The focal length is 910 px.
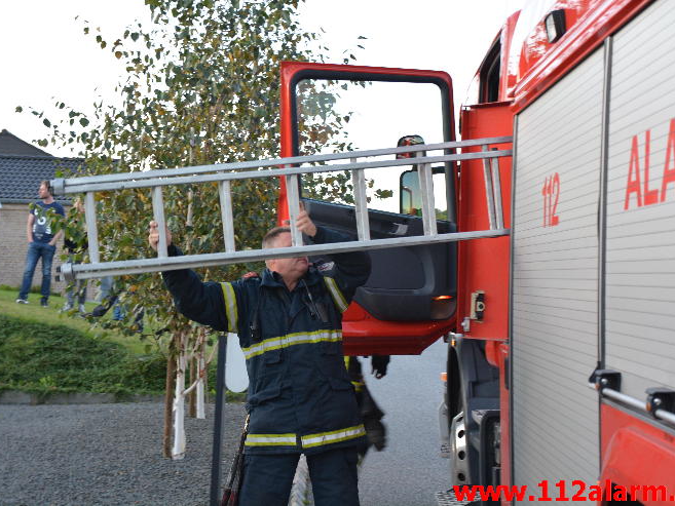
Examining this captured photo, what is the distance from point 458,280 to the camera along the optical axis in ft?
16.6

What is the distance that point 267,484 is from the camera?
4061 millimetres

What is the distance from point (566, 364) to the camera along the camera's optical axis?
292 centimetres

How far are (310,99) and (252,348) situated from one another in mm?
2091

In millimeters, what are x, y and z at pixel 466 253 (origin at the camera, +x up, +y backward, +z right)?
(0, -5003, 708)

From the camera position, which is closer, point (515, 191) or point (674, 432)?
point (674, 432)

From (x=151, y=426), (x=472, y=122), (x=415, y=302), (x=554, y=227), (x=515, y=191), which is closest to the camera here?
(x=554, y=227)

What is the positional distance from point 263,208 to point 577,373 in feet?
15.6

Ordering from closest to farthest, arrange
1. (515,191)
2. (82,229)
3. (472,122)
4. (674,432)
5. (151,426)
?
1. (674,432)
2. (515,191)
3. (472,122)
4. (82,229)
5. (151,426)

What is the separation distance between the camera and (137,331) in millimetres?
7333

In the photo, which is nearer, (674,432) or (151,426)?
(674,432)

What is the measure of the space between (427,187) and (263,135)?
12.2 ft

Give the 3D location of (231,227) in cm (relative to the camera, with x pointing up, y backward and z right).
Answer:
(10, -356, -41)

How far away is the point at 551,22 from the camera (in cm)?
352

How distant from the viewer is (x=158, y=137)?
7041 mm

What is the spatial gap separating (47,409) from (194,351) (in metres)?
3.04

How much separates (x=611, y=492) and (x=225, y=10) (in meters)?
5.47

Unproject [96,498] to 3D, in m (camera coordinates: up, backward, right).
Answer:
(-1.72, -6.41, -1.69)

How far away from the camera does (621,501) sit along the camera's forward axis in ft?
8.03

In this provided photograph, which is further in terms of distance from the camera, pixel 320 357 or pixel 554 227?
pixel 320 357

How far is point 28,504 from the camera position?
625 cm

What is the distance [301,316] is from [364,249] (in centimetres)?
57

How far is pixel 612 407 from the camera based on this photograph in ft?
8.06
